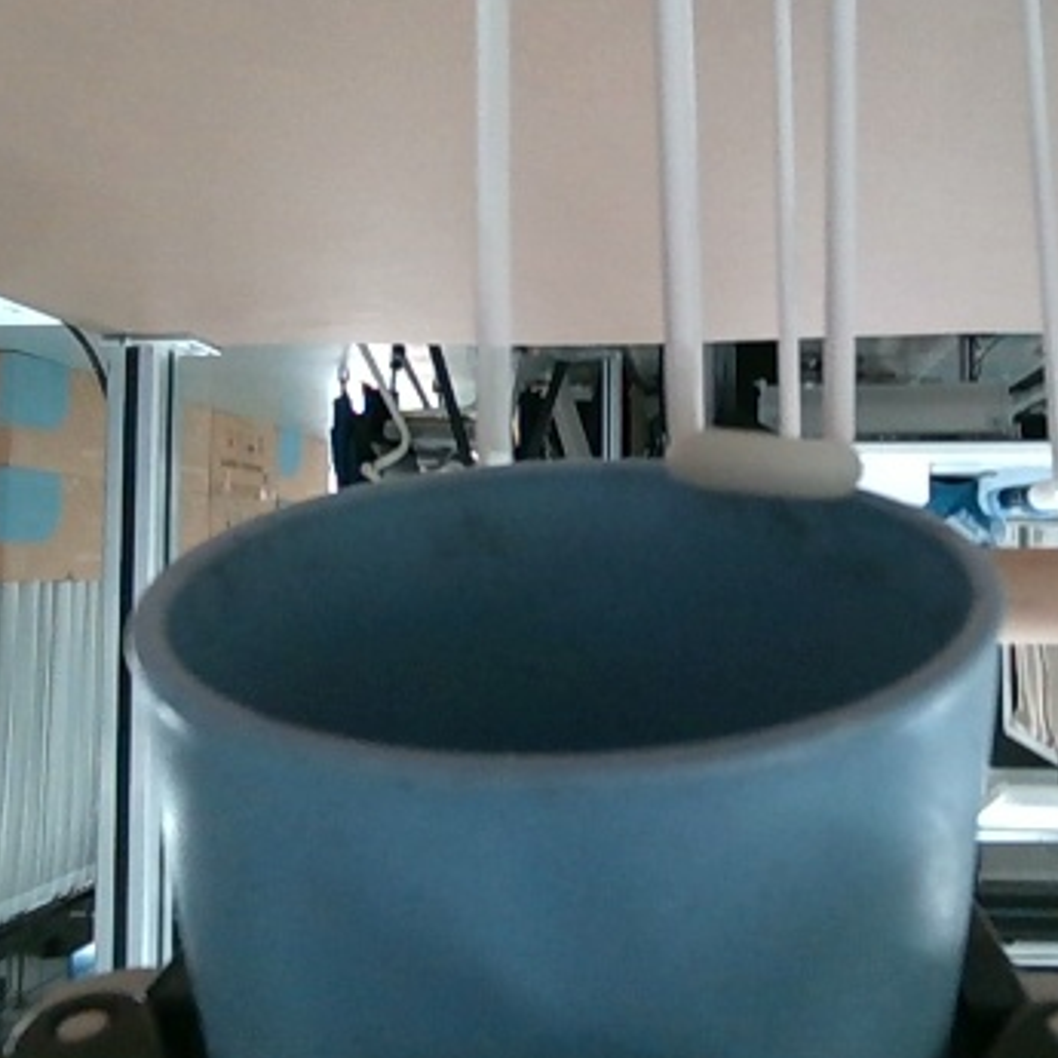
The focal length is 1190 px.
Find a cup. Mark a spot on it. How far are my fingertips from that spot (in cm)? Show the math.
Where the fingertips would meet: pixel (609, 928), depth: about 16.4 cm
Cup: pixel (568, 771), depth: about 7.9 cm
Forward = object depth - fingertip depth = 7.9 - 16.4 = -8.5 cm
Right of the fingertips: about 0.3 cm
Down from the fingertips: about -4.3 cm
Distance = sqrt(forward^2 + right^2 + down^2) = sqrt((-8.5)^2 + 0.3^2 + (-4.3)^2) = 9.5 cm
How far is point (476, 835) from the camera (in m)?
0.08
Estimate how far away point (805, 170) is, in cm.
50.2
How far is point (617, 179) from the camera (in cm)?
51.1
